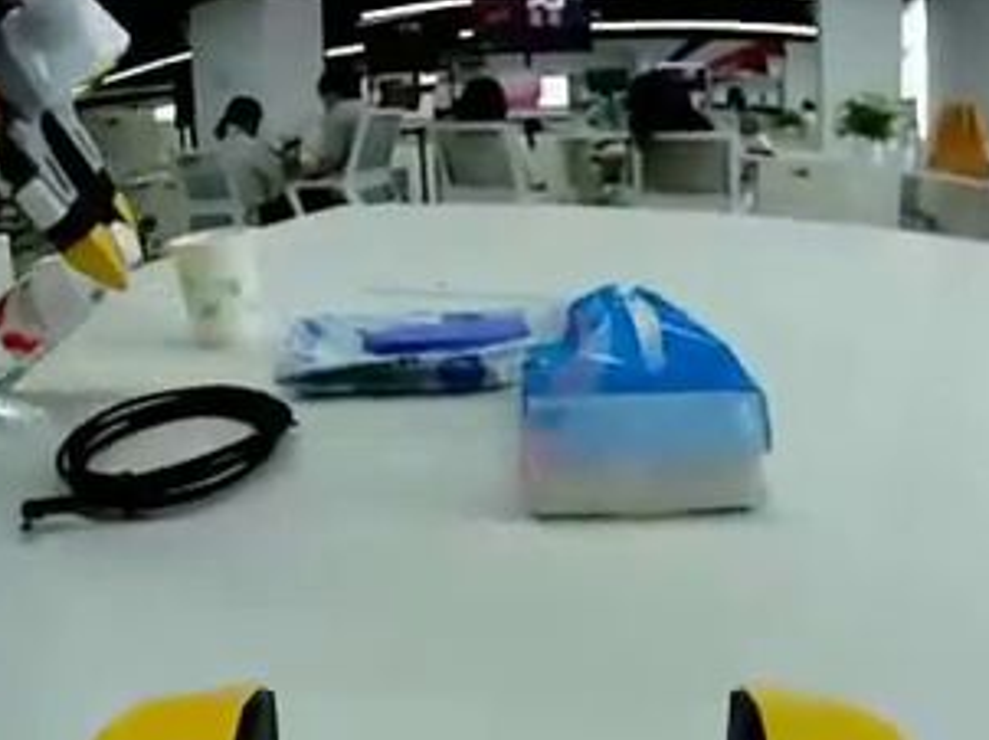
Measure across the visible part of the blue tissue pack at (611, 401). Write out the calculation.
True span ≈ 10.1 cm
Opposite edges: (522, 401), (764, 401)
Span in the image = 764 − 522 = 242 px
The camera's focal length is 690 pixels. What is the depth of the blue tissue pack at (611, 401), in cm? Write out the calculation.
Distance from the camera = focal length × true span ÷ span in the image = 690 × 10.1 ÷ 242 = 28.8 cm
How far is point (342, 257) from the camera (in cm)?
85.7
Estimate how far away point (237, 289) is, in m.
0.526
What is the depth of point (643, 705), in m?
0.186
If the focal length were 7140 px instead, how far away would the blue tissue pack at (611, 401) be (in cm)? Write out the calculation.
Distance from the camera = focal length × true span ÷ span in the image = 7140 × 10.1 ÷ 242 = 298.0 cm
